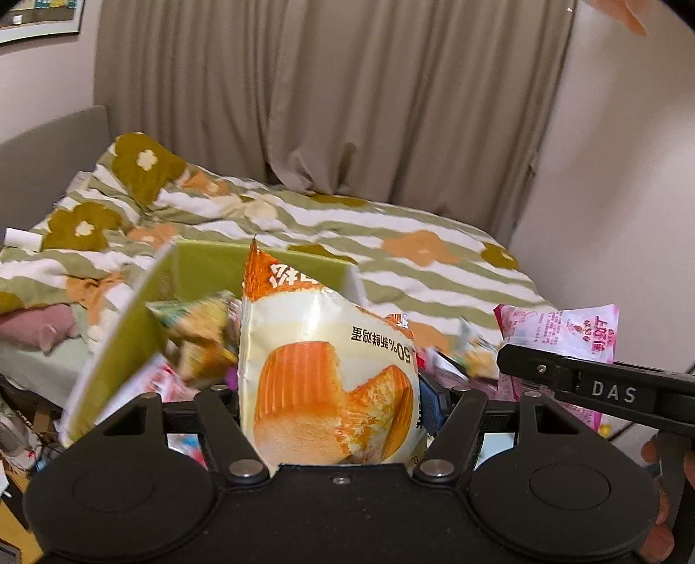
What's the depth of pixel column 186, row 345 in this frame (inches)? 12.9 inches
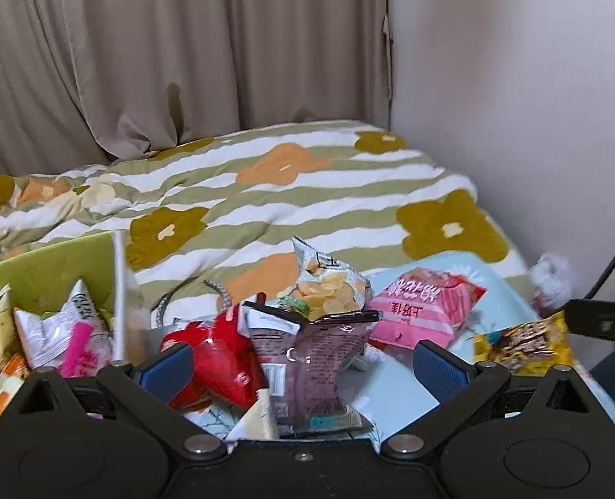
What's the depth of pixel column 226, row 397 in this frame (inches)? 9.8 inches
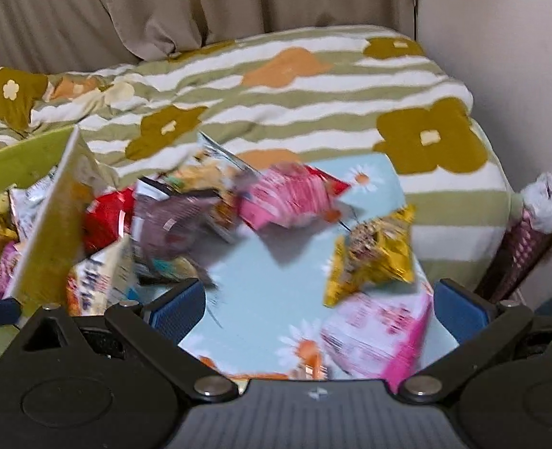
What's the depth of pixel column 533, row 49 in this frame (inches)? 25.1 inches
